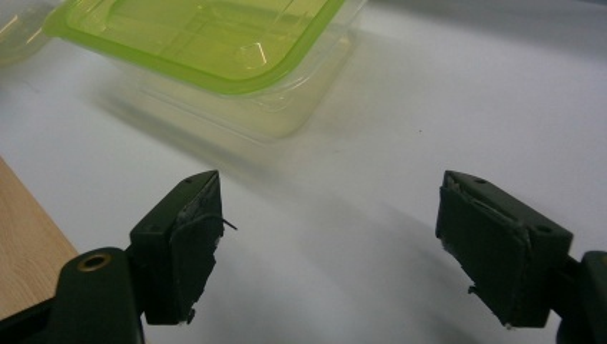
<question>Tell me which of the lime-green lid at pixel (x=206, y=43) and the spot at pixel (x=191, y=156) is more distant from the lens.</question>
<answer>The lime-green lid at pixel (x=206, y=43)</answer>
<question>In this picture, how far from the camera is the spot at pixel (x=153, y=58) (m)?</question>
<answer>About 0.130 meters</answer>
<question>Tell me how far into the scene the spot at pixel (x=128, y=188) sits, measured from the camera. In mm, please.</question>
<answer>About 165 millimeters</answer>
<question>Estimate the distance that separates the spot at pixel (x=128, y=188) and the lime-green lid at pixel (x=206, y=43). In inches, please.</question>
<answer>About 4.1 inches</answer>
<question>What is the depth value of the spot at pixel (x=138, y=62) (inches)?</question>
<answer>About 5.2 inches</answer>
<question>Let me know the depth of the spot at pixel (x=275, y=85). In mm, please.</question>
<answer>About 108 millimeters</answer>
